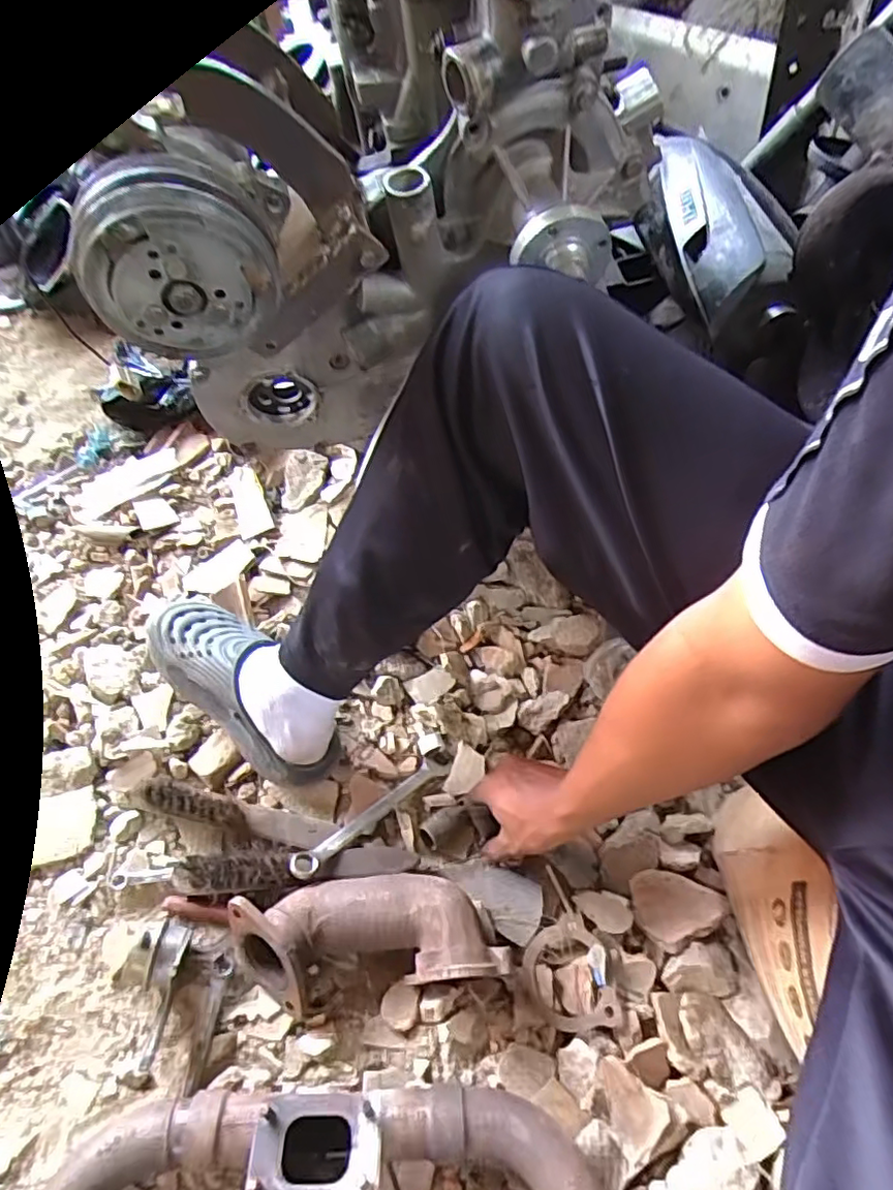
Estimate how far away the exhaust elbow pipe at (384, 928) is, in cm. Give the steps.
Edge pixels: (241, 962), (478, 914)
Physical size across the view: about 22.1 cm
Apparent size = sqrt((478 - 241)^2 + (962 - 914)^2) = 242 px
Focal length: about 630 px
Depth = focal length * physical size / apparent size = 630 * 22.1 / 242 = 57.5 cm
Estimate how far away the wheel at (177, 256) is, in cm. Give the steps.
Edge pixels: (66, 254), (277, 254)
Physical size across the view: about 13.9 cm
Apparent size = 277 - 66 = 211 px
Depth = focal length * physical size / apparent size = 630 * 13.9 / 211 = 41.5 cm
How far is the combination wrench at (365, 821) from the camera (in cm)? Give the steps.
Edge pixels: (291, 876), (444, 761)
Physical size across the view: about 20.2 cm
Apparent size = sqrt((444 - 291)^2 + (876 - 761)^2) = 191 px
Depth = focal length * physical size / apparent size = 630 * 20.2 / 191 = 66.6 cm
